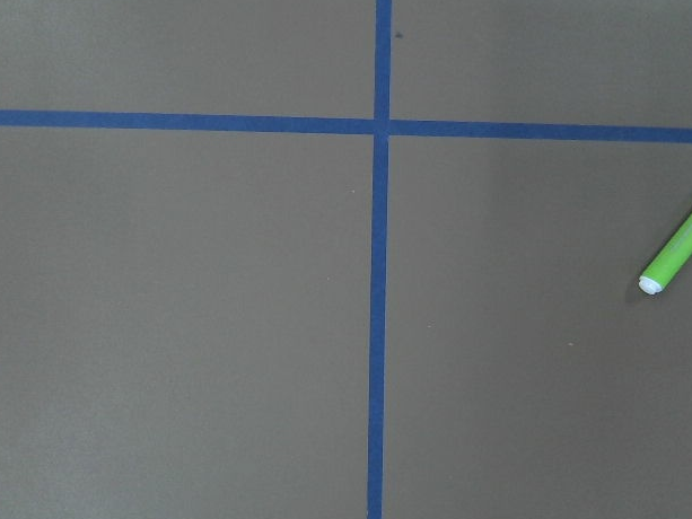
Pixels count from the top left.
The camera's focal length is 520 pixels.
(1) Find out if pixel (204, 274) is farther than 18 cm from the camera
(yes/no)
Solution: Yes.
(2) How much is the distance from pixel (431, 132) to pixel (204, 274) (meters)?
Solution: 0.177
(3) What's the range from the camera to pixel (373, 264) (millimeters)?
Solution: 349
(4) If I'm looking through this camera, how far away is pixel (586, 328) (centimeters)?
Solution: 35.7
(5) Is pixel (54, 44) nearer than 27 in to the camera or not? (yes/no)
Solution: Yes.
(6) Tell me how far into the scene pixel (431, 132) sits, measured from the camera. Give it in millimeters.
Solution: 347
